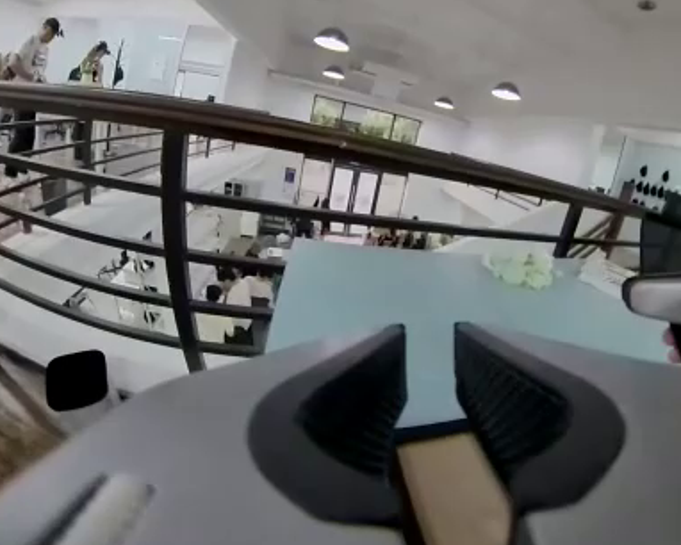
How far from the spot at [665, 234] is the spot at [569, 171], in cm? About 352.2 cm.
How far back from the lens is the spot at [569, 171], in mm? About 3038 mm.
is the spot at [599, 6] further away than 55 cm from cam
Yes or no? Yes.
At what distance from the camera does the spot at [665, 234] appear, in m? About 0.657 m.
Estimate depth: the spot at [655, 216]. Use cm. About 66.2 cm.
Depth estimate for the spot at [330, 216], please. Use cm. About 73.5 cm.
